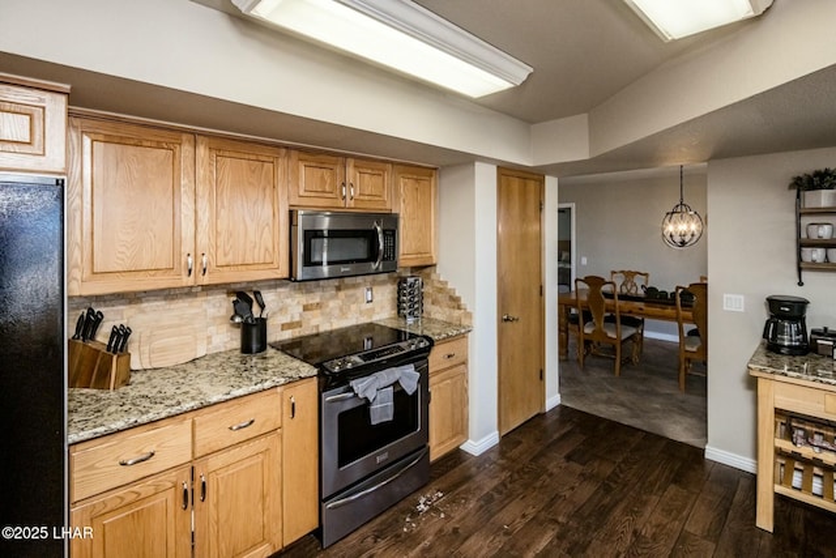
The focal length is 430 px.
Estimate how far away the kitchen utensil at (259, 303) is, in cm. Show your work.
Edge pixels: (255, 290), (263, 317)
True size ~ 16.4 cm
Size in the image = sqrt((263 - 255)**2 + (317 - 290)**2) = 28 px
Depth = focal length * true size / size in the image = 430 * 16.4 / 28 = 251.9 cm
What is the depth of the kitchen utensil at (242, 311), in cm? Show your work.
Edge pixels: (240, 298), (240, 323)
True size ~ 13.6 cm
Size in the image = 323 - 298 = 25 px
Depth = focal length * true size / size in the image = 430 * 13.6 / 25 = 233.9 cm
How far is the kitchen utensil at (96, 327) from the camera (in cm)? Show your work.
Edge pixels: (100, 311), (91, 340)
True size ~ 14.1 cm
Size in the image = sqrt((100 - 91)**2 + (340 - 311)**2) = 30 px
Depth = focal length * true size / size in the image = 430 * 14.1 / 30 = 202.1 cm
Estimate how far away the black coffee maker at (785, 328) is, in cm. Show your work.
Edge pixels: (785, 295), (785, 354)
True size ~ 34.2 cm
Size in the image = 354 - 295 = 59 px
Depth = focal length * true size / size in the image = 430 * 34.2 / 59 = 249.3 cm
